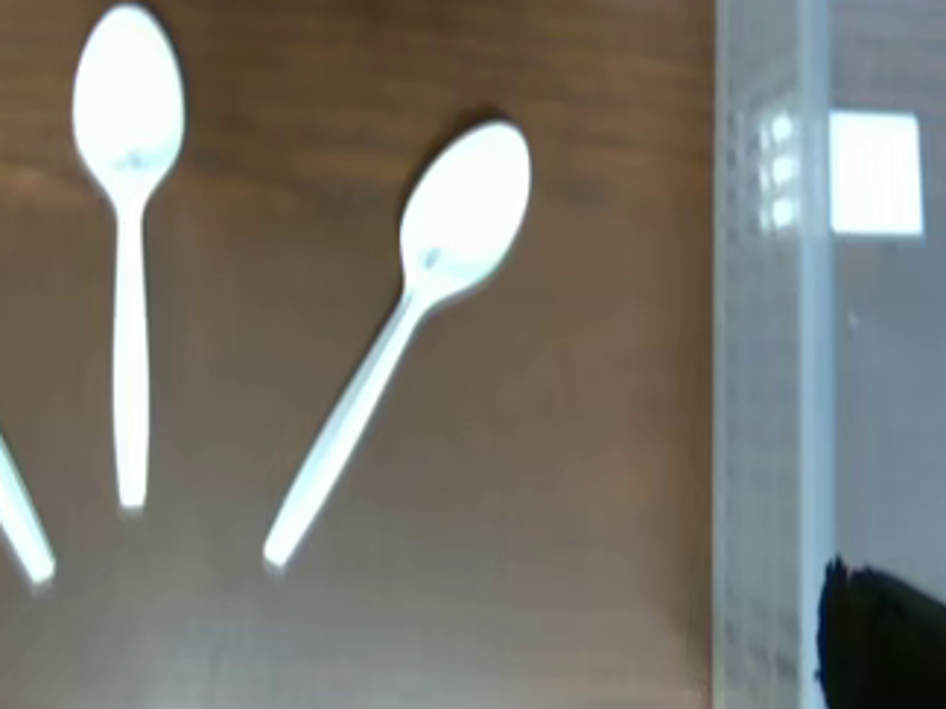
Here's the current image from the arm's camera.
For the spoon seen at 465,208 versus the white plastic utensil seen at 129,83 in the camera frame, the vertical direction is down.
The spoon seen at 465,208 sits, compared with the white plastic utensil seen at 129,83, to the right in the photo.
